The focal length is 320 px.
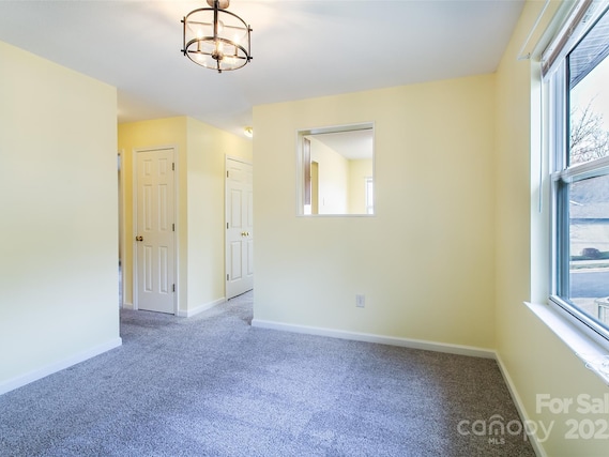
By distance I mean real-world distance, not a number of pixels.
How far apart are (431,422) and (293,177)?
2385 millimetres

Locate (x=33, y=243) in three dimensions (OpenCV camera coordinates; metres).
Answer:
(-2.01, 0.11, 2.40)

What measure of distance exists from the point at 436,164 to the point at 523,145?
101cm

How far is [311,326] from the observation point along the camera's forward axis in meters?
3.33

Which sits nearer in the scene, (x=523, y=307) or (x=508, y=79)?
(x=523, y=307)

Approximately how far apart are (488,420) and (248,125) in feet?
12.7

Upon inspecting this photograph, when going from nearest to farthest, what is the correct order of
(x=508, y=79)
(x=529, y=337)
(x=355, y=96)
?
(x=529, y=337) → (x=508, y=79) → (x=355, y=96)

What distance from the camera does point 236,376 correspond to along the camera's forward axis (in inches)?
95.8

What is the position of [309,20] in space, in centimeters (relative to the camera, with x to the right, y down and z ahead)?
(3, -127, 198)

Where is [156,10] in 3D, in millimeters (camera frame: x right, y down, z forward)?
(-848, -1253, 1857)

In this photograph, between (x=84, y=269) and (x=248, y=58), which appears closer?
(x=248, y=58)

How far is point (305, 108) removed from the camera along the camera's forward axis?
3.31 m

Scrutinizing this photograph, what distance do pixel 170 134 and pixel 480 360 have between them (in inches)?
158

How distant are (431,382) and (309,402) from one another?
0.91 meters

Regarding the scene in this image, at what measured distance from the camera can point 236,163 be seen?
4806 mm

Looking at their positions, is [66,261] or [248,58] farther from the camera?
[66,261]

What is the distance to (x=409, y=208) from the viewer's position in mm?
2957

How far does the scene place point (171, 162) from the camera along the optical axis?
3.96 meters

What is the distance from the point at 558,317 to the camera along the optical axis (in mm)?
1543

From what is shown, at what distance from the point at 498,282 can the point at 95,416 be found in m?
2.97

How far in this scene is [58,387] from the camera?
2274 millimetres

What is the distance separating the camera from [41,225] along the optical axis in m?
2.44

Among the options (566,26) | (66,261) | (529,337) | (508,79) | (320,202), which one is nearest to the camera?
(566,26)
